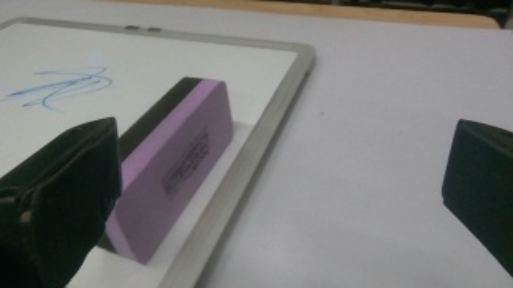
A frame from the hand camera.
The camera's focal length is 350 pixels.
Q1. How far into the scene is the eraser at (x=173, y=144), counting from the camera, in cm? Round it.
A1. Roughly 18 cm from the viewpoint.

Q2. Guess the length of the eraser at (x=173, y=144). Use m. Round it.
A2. around 0.11 m

